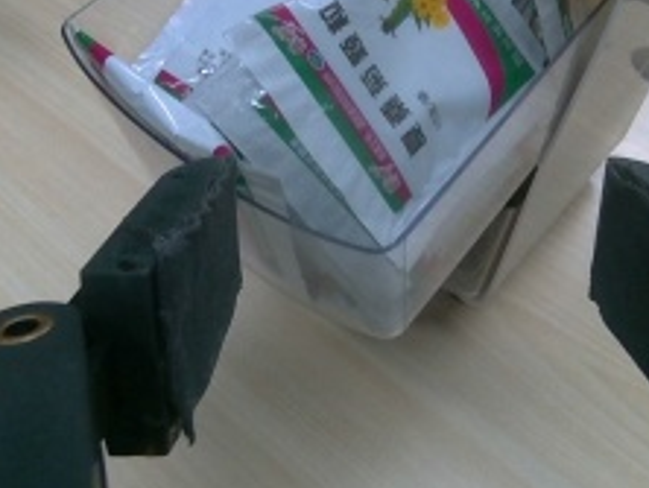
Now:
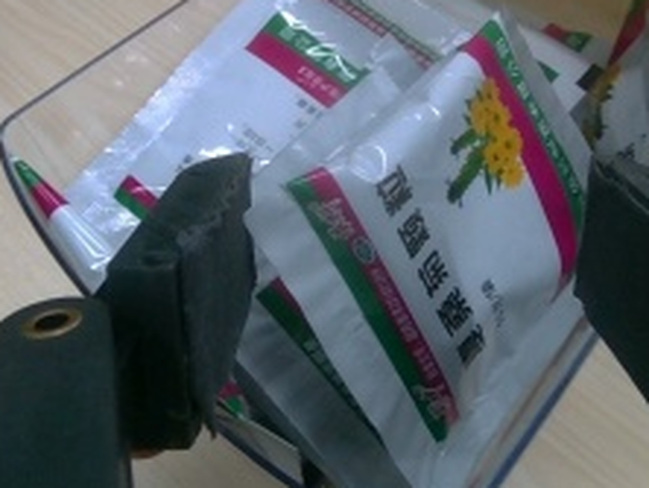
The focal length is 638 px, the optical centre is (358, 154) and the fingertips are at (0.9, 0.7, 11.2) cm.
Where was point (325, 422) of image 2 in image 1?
[310, 198]
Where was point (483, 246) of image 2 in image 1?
[417, 67]
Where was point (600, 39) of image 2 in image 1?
out of view
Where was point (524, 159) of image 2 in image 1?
[450, 9]
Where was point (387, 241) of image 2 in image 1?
[332, 52]
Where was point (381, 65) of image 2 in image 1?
out of view
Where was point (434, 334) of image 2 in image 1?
[379, 125]
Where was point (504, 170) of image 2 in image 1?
[431, 15]
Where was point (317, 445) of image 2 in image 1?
[305, 212]
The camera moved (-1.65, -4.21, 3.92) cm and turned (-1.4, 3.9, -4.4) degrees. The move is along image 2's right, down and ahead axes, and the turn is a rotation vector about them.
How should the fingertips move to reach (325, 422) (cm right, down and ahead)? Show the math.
Match in image 1: (310, 198)
Lens distortion: small
With the camera's turn undone = (310, 198) rotated by (1.4, -3.9, 4.4) degrees = (263, 177)
Parallax in y = 177 - 422 = -245 px
Pixels from centre = 177 - 154 = 23 px
Depth = (focal length × move down - pixels from centre × move ahead) / parallax = (638 × (-4.21) - 23 × 3.92) / (-245) = (-2685.98 - 90.16) / (-245) = -2776.14 / (-245) = 11.3 cm
Right of the camera = (x - centre x) × depth / focal length = (325 - 358) × 11.3 / 638 = -0.6 cm
Down from the camera = (y - centre y) × depth / focal length = (422 - 154) × 11.3 / 638 = 4.7 cm
Offset = (right, down, depth) - fingertips = (-0.6, 4.7, 11.3) - (0.9, 0.7, 11.2) = (-1.5, 4.0, 0.1) cm
Would closing now pinch that exact spot? no
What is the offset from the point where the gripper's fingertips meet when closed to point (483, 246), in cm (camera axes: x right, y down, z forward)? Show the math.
Match in image 1: (417, 67)
Lens distortion: small
With the camera's turn undone = (417, 67) rotated by (1.4, -3.9, 4.4) degrees = (381, 55)
Parallax in y = 55 - 246 = -191 px
Pixels from centre = 55 - 154 = -99 px
Depth = (focal length × move down - pixels from centre × move ahead) / parallax = (638 × (-4.21) - (-99) × 3.92) / (-191) = (-2685.98 - (-388.08)) / (-191) = -2297.9 / (-191) = 12.0 cm
Right of the camera = (x - centre x) × depth / focal length = (483 - 358) × 12.0 / 638 = 2.4 cm
Down from the camera = (y - centre y) × depth / focal length = (246 - 154) × 12.0 / 638 = 1.7 cm
Offset = (right, down, depth) - fingertips = (2.4, 1.7, 12.0) - (0.9, 0.7, 11.2) = (1.5, 1.0, 0.8) cm
Would closing now pinch that exact spot? maybe
